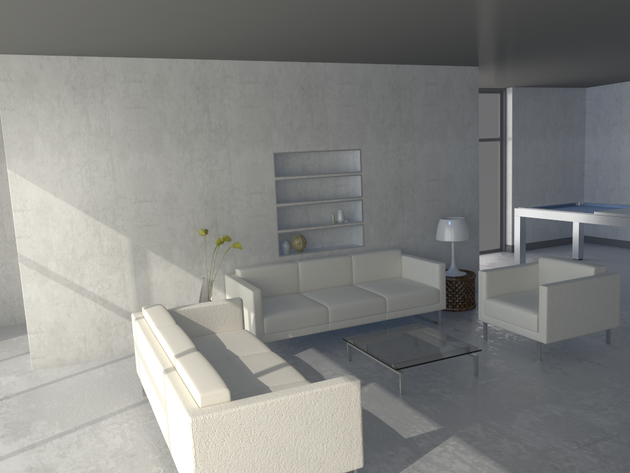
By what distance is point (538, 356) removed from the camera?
432cm

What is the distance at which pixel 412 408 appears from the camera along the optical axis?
362 centimetres

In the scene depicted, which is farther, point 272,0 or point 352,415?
point 272,0

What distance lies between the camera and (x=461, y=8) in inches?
142

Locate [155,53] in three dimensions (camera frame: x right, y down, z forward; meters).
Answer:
(-1.29, -1.47, 4.56)

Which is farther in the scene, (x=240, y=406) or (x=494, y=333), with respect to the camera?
(x=494, y=333)

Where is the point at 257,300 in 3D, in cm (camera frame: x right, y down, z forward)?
(-46, 51, 450)

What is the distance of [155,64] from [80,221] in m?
1.46

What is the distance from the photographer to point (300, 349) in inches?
191

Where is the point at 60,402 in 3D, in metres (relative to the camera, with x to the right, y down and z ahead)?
(-1.78, 1.17, 3.96)

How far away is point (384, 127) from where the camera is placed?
18.9ft

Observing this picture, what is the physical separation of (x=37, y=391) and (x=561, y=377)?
3800mm

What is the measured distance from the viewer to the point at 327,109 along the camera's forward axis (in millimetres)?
5484

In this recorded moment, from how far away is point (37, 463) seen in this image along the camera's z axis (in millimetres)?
3150

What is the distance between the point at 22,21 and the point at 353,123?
3.08m

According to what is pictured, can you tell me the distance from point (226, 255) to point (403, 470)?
282 cm

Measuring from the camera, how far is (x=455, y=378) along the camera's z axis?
13.3ft

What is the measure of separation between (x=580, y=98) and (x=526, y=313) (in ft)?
19.9

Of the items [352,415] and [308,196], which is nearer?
[352,415]

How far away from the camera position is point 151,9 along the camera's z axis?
10.7ft

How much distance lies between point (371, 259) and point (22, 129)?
128 inches

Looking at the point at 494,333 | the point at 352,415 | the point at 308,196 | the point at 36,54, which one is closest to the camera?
the point at 352,415

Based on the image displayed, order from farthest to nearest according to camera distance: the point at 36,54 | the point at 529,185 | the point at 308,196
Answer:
1. the point at 529,185
2. the point at 308,196
3. the point at 36,54
